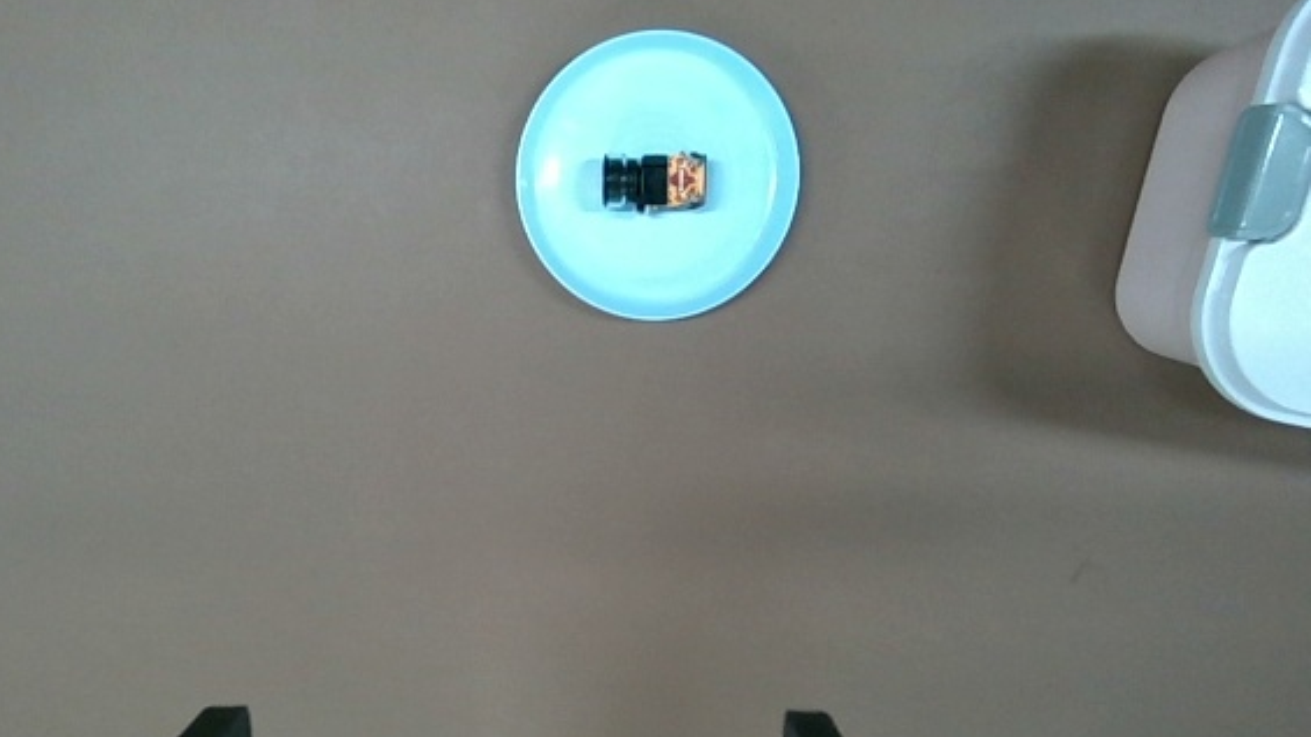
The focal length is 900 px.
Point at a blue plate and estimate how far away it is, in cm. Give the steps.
Location: (652, 89)
Opposite edges: (657, 31), (657, 319)
Apparent size = 319 - 31 = 288 px
Physical size ≈ 18.6 cm
Distance = focal length * physical size / apparent size = 900 * 18.6 / 288 = 58.1 cm
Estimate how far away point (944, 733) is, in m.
0.676
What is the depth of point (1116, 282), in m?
0.602
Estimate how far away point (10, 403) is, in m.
0.665
